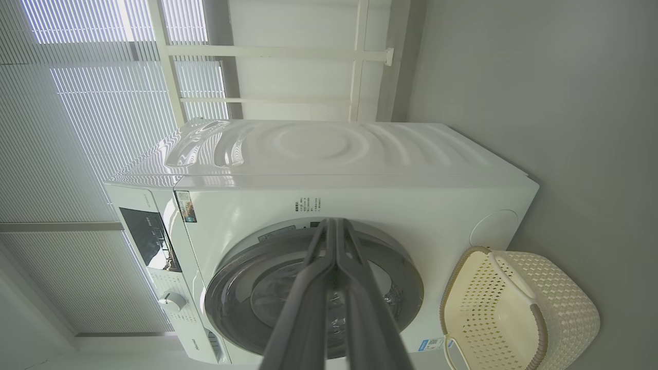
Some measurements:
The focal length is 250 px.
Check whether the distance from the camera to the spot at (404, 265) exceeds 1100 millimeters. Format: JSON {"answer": false}
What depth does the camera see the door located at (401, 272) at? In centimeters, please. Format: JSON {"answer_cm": 51.4}
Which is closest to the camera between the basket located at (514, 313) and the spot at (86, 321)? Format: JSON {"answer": "basket located at (514, 313)"}
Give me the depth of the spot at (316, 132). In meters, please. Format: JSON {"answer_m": 0.746}
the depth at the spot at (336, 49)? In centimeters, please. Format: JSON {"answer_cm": 119.5}
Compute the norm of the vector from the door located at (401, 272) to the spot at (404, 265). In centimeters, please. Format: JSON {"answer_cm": 2.1}
